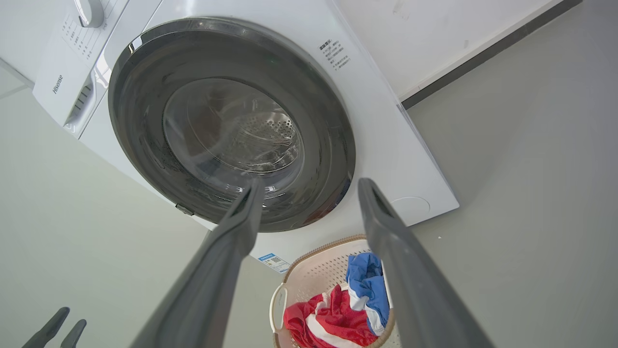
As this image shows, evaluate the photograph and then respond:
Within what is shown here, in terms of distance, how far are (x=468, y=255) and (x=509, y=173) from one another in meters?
0.232

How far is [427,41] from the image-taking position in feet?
2.808

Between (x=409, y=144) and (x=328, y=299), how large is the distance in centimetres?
44.0

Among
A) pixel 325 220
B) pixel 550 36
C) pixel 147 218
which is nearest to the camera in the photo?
pixel 325 220

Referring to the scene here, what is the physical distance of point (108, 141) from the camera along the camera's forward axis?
1.752 ft

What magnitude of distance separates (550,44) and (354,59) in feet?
2.682

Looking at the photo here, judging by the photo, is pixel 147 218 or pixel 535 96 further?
pixel 147 218

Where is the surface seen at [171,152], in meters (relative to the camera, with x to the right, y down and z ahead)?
(-0.302, -0.046, 0.536)

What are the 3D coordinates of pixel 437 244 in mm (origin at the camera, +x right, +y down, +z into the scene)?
(322, 176, 579)

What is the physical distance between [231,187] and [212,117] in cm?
19.4

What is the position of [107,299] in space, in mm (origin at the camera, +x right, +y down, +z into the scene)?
(-881, 563, 1033)

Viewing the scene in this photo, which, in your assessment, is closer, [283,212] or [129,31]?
[129,31]

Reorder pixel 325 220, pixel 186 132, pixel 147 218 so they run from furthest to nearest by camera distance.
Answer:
pixel 147 218, pixel 325 220, pixel 186 132

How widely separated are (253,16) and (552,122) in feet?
2.414

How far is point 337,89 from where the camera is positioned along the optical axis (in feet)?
1.306

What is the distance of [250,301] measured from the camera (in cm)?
91.4

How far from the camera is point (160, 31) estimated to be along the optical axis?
12.86 inches

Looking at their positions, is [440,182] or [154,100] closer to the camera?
[154,100]

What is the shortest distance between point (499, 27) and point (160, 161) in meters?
1.149

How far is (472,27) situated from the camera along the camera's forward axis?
2.672 feet

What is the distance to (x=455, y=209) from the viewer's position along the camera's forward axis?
60.6 cm

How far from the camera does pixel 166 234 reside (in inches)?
49.95

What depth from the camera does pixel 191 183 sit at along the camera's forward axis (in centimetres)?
58.2
